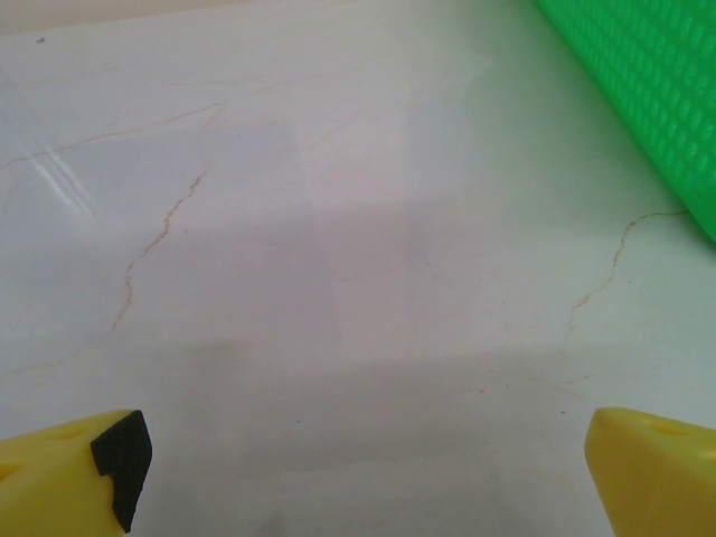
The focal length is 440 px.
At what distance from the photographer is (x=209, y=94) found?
0.282m

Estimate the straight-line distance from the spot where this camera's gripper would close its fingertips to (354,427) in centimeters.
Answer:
5.7

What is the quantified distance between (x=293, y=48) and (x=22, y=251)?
211 mm

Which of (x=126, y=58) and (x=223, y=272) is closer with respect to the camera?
(x=223, y=272)

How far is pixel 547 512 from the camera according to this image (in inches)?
4.99

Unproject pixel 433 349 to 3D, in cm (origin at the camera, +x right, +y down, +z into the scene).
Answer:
(2.7, 3.0, 16.1)

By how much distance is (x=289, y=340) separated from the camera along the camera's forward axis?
0.555 feet

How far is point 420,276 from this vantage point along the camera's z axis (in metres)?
0.181

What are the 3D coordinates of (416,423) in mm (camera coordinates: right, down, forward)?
(19, 52, 146)

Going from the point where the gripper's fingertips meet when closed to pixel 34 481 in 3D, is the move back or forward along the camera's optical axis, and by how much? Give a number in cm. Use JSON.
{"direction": "back", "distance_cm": 2.8}

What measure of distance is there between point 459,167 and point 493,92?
69 mm

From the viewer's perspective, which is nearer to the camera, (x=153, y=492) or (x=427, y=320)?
(x=153, y=492)

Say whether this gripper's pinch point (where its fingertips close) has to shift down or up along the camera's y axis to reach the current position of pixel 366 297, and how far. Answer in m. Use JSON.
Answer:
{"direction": "up", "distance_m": 0.023}

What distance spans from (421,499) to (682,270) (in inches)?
5.31

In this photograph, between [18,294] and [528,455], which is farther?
[18,294]

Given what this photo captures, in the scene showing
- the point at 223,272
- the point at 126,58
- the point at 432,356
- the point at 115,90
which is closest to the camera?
the point at 432,356

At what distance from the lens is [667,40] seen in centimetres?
17.4

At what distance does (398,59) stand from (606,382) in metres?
0.230

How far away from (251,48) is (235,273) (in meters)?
0.204

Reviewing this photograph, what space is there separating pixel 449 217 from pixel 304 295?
7.4cm

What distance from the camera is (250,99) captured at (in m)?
0.275

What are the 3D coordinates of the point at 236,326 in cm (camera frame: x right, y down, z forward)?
(-4.9, 2.3, 17.5)

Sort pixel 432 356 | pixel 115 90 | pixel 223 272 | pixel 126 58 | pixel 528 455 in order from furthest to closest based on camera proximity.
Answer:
pixel 126 58, pixel 115 90, pixel 223 272, pixel 432 356, pixel 528 455

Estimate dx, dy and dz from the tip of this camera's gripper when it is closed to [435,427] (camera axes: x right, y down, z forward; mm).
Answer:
(24, 18, 51)

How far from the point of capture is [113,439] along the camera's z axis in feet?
0.275

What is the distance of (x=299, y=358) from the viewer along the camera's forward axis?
164mm

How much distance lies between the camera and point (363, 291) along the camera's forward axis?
180 mm
